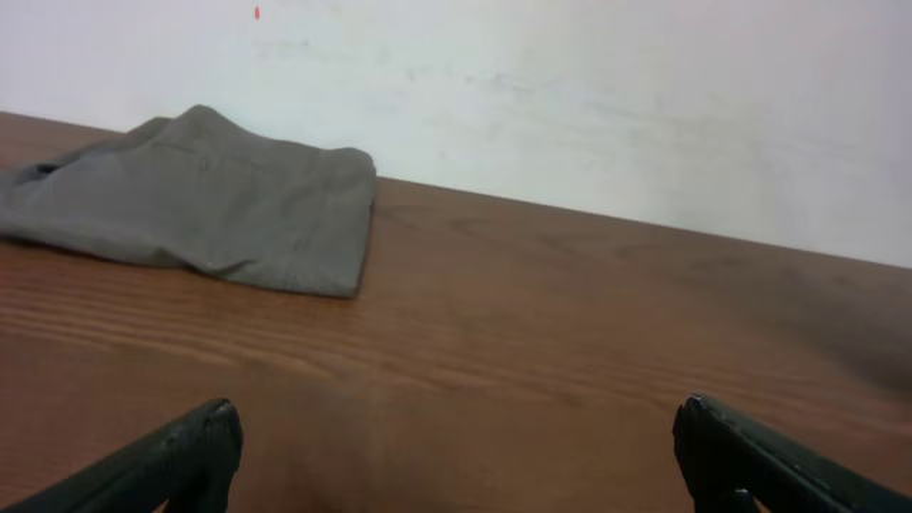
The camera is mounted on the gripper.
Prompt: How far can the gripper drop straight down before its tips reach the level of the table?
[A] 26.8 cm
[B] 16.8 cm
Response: [B] 16.8 cm

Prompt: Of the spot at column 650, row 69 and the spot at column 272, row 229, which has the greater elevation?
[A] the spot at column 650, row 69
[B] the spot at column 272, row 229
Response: [A] the spot at column 650, row 69

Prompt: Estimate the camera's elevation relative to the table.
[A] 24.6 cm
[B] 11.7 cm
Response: [A] 24.6 cm

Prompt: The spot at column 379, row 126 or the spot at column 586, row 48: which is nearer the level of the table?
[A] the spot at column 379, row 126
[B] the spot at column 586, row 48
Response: [A] the spot at column 379, row 126

